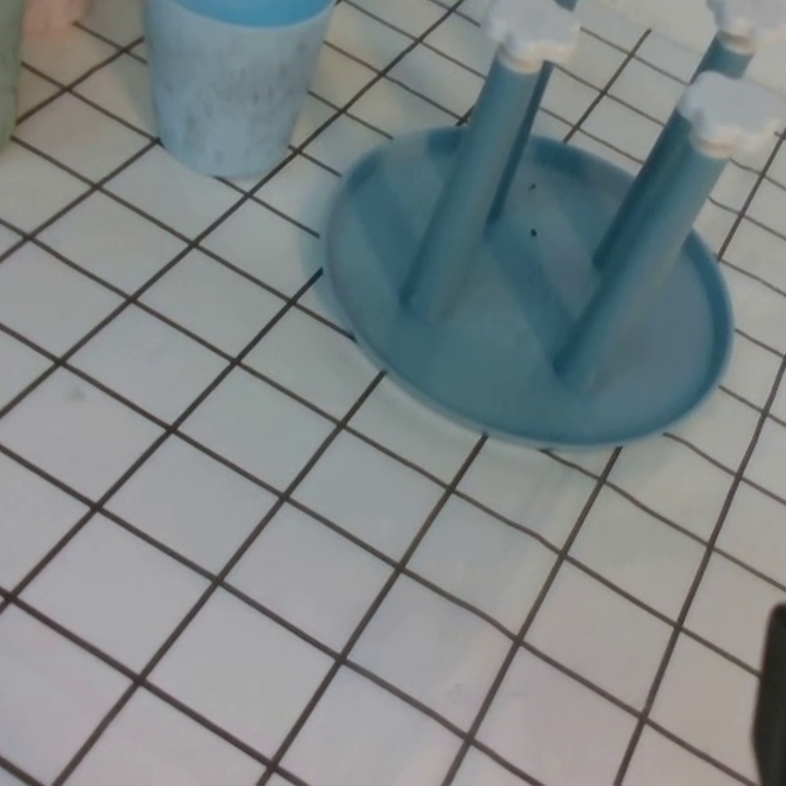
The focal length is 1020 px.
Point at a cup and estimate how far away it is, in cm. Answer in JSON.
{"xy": [236, 44], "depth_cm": 37.9}
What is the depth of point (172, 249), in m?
0.41
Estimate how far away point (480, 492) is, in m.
0.38
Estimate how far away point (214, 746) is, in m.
0.30
